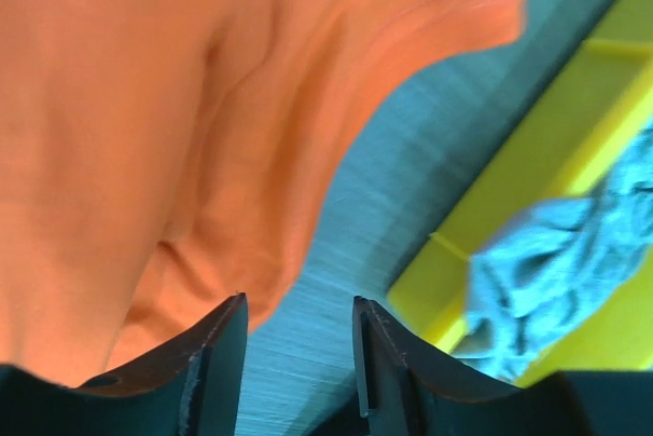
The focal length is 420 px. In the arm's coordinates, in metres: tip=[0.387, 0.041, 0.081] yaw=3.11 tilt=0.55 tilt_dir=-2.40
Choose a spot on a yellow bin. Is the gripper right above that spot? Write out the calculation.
Yellow bin: at (596, 106)
Where the gripper would land: (257, 246)
Gap right in the image ~ 0.163 m
Gap up in the image ~ 0.056 m
Image right, in the arm's axes = (cos(yaw), sin(yaw)) = (cos(3.11), sin(3.11)) = (-1.000, 0.032)
Image up, in the arm's axes = (-sin(yaw), cos(yaw)) = (-0.032, -1.000)
Move = gap right * image right + gap up * image up = 0.163 * (-1.000, 0.032) + 0.056 * (-0.032, -1.000) = (-0.165, -0.051) m
Target = tip + move = (0.387, 0.041) + (-0.165, -0.051) = (0.222, -0.010) m
Length of the move = sqrt((-0.165)**2 + (-0.051)**2) = 0.173 m
Lined up (within 0.02 m)? 0.173 >= 0.02, so no
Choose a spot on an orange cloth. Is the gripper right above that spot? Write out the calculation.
Orange cloth: at (86, 274)
Where the gripper would land: (257, 246)
Gap right in the image ~ -0.068 m
Gap up in the image ~ 0.008 m, ignoring height (the point only appears below the landing spot because of the viewpoint)
Image right, in the arm's axes = (cos(yaw), sin(yaw)) = (cos(3.11), sin(3.11)) = (-1.000, 0.032)
Image up, in the arm's axes = (-sin(yaw), cos(yaw)) = (-0.032, -1.000)
Move = gap right * image right + gap up * image up = -0.068 * (-1.000, 0.032) + 0.008 * (-0.032, -1.000) = (0.068, -0.010) m
Target = tip + move = (0.387, 0.041) + (0.068, -0.010) = (0.455, 0.031) m
Length of the move = sqrt(0.068**2 + (-0.010)**2) = 0.069 m
Lined up (within 0.02 m)? 0.069 >= 0.02, so no
